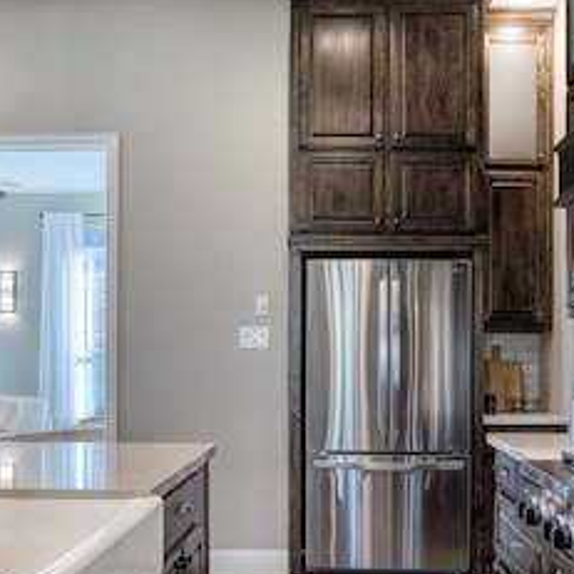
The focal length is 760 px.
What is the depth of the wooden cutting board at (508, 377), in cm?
446.9
